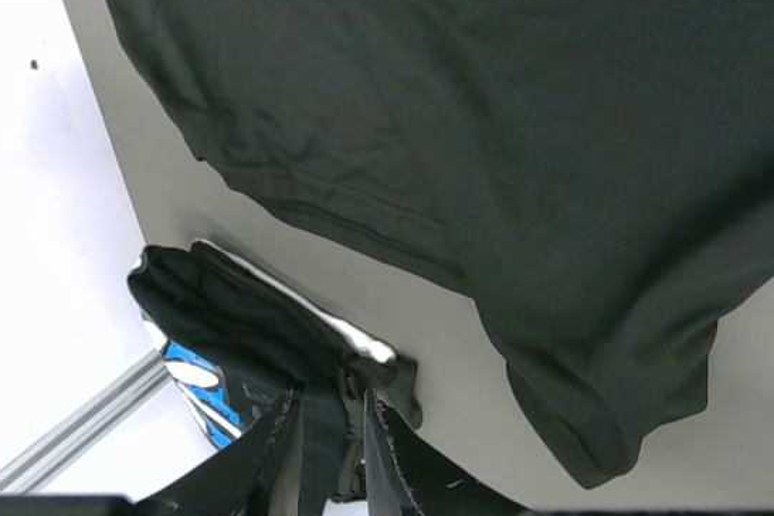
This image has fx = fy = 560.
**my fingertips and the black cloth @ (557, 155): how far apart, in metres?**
Estimated at 0.147 metres.

